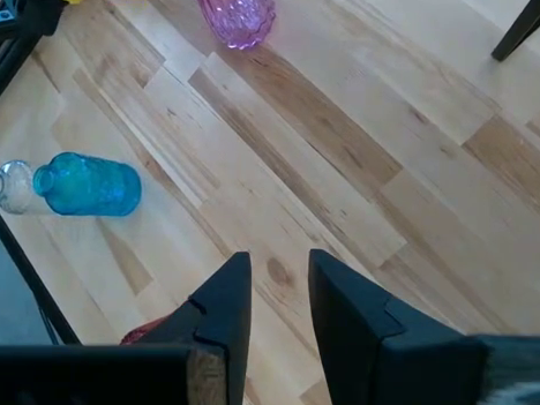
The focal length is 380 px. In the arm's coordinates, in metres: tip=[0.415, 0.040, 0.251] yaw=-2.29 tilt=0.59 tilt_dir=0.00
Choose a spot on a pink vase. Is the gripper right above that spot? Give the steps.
Pink vase: pixel (240, 13)
Where the gripper would land: (369, 240)
Offset right in the image ~ -0.109 m
Offset up in the image ~ 0.218 m
Image right, in the arm's axes = (cos(yaw), sin(yaw)) = (cos(-2.29), sin(-2.29)) = (-0.659, -0.752)
Image up, in the arm's axes = (-sin(yaw), cos(yaw)) = (0.752, -0.659)
Move = offset right * image right + offset up * image up = -0.109 * (-0.659, -0.752) + 0.218 * (0.752, -0.659) = (0.236, -0.062) m
New position = tip + move = (0.415, 0.040) + (0.236, -0.062) = (0.651, -0.022) m
Length of the move = sqrt(0.236**2 + (-0.062)**2) = 0.244 m
Lined up (within 0.02 m)? 0.244 >= 0.02, so no
